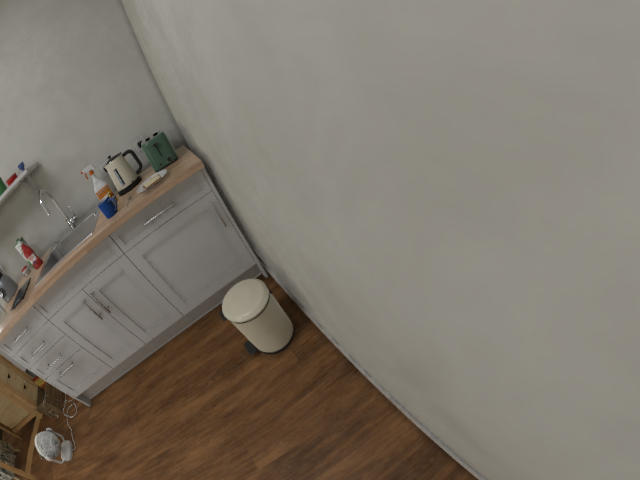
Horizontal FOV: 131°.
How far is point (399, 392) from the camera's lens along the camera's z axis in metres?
0.84

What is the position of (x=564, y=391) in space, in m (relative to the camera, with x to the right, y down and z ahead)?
(0.254, 0.157, 0.180)

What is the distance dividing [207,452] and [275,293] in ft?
3.41

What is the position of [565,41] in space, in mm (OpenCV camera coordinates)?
(114, -92, 69)

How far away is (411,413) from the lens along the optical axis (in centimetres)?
92.0

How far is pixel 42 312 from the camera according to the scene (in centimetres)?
97.2

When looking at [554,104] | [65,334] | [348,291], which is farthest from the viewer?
[65,334]

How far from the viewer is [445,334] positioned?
343 mm

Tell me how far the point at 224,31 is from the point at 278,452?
144.0 cm

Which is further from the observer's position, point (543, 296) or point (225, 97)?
point (225, 97)

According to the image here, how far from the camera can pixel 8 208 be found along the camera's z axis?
101.0 cm

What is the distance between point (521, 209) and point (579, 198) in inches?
1.77

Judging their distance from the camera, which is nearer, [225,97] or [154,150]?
[225,97]

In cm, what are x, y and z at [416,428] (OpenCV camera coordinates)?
(40.2, 78.5, 93.3)

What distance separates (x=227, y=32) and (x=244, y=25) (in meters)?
0.07

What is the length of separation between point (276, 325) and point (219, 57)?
1165mm

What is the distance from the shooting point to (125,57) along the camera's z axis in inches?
46.01

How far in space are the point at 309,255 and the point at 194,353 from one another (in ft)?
4.29

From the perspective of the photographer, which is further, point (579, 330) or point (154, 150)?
point (154, 150)

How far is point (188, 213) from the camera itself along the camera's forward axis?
134.7cm

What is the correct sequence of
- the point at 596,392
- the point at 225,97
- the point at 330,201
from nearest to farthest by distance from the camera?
the point at 596,392 → the point at 330,201 → the point at 225,97

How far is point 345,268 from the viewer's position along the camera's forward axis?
527 millimetres

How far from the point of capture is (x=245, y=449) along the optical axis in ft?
3.38
